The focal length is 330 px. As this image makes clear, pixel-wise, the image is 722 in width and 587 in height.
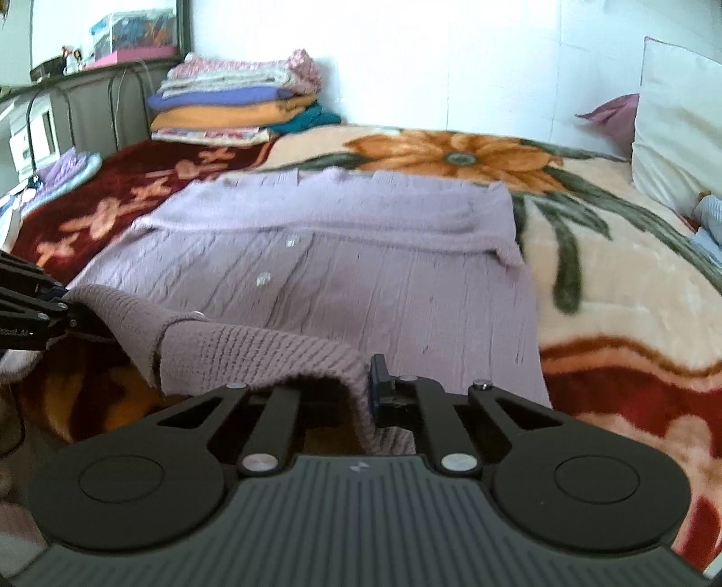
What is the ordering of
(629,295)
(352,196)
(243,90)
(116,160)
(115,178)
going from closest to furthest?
(629,295) < (352,196) < (115,178) < (116,160) < (243,90)

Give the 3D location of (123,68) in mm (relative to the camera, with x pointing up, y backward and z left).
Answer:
(632, -656, 699)

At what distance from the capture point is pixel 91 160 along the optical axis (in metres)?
0.55

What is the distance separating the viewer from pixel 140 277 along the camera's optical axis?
11.14 inches

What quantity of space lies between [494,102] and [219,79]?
78.7cm

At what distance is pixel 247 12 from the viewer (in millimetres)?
786

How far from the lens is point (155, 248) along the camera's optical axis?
12.90 inches

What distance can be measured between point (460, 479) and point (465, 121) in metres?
1.04

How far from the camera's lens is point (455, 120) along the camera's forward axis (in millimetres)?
906

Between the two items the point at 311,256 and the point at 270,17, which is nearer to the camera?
the point at 311,256

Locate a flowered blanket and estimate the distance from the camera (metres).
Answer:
[609, 280], 0.283 metres

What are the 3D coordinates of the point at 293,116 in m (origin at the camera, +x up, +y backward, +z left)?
(0.428, -0.781, 0.173)

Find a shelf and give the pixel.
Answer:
(90, 104)

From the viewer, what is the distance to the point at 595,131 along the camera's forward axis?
2.588 ft

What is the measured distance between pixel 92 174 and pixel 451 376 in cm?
80.5

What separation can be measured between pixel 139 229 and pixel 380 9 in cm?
88.3

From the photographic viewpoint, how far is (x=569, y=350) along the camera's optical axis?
234 millimetres

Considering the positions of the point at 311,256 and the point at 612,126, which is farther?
the point at 612,126

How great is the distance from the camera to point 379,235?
13.23 inches
